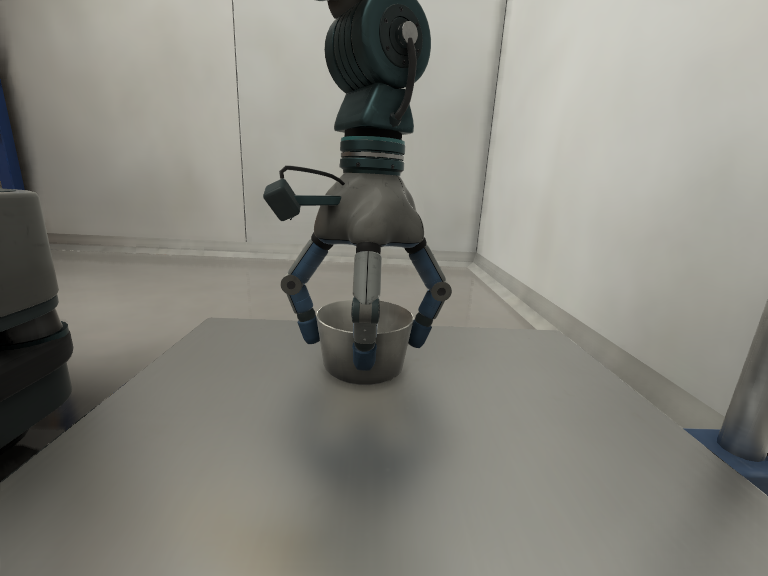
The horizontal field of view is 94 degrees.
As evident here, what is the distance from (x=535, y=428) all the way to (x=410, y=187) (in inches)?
42.25

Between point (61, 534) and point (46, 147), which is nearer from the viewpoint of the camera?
point (61, 534)

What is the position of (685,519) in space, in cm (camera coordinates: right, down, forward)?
(18.9, 14.5, 22.4)

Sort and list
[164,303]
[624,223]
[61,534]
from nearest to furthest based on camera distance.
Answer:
[61,534] → [624,223] → [164,303]

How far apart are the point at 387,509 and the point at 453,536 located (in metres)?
0.041

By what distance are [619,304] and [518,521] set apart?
0.458 metres

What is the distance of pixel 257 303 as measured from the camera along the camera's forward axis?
2.669 feet

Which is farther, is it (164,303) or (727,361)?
(164,303)

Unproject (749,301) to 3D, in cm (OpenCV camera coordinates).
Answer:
(37.4, 1.4, 36.5)

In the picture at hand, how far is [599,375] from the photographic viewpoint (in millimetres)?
398

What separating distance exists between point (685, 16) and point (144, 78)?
139.1 centimetres

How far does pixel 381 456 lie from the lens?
26.3cm

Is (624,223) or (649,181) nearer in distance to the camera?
(649,181)

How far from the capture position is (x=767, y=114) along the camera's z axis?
1.166 feet

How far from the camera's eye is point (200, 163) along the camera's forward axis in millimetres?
1227

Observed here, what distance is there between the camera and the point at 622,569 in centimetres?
19.2

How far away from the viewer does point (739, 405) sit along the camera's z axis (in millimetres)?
308

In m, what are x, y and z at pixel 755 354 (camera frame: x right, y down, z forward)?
(0.309, 0.055, 0.297)

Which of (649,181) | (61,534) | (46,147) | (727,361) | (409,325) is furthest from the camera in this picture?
(46,147)

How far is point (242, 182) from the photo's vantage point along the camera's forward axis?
1.248 meters

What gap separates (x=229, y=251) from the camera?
4.268ft

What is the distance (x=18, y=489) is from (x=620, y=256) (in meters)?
0.706

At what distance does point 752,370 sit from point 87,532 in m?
0.487
